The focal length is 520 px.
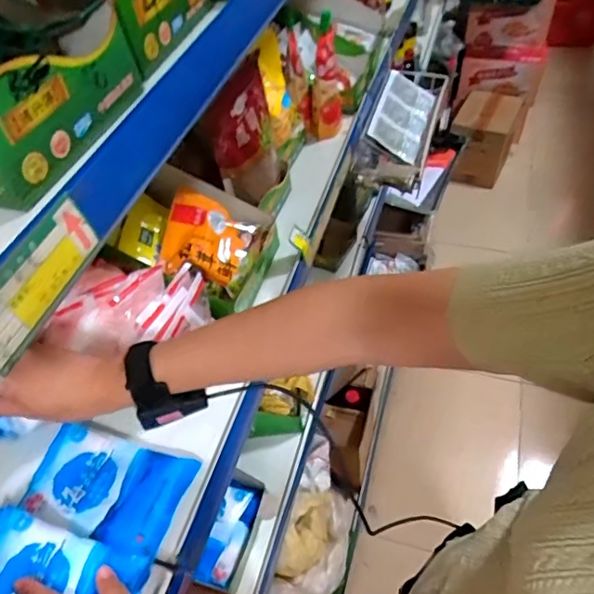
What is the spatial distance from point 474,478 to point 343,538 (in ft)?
1.93

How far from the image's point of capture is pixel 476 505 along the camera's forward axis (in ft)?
5.34

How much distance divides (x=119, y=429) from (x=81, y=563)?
0.522 feet

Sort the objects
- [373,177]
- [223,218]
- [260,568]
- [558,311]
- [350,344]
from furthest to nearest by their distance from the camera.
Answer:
[373,177] → [260,568] → [223,218] → [350,344] → [558,311]

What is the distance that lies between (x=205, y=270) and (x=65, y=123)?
0.39 m

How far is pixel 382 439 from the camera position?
5.064 ft

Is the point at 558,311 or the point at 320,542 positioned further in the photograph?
the point at 320,542

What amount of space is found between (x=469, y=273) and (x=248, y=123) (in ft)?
1.42

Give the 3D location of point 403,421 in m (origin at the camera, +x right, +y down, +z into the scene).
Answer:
(0.310, 0.364, 1.531)

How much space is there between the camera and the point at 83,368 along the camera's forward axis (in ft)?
1.61

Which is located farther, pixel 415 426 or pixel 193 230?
pixel 415 426

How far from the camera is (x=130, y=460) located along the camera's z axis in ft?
1.90

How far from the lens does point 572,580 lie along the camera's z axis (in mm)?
267

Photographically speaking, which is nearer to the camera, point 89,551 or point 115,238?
point 89,551

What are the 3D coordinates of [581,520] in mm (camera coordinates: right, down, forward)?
(149, 117, 274)

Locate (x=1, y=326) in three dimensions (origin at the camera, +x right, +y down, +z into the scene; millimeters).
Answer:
(-140, 14, 248)

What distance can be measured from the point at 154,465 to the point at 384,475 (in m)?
1.14

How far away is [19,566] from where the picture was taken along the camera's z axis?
19.31 inches

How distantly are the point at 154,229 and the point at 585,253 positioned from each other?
53.4cm

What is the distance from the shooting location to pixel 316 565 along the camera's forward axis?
1.16 meters

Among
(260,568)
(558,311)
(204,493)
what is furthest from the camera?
(260,568)

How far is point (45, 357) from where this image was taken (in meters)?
0.47

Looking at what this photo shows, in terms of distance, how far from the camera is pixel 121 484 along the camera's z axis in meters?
0.56
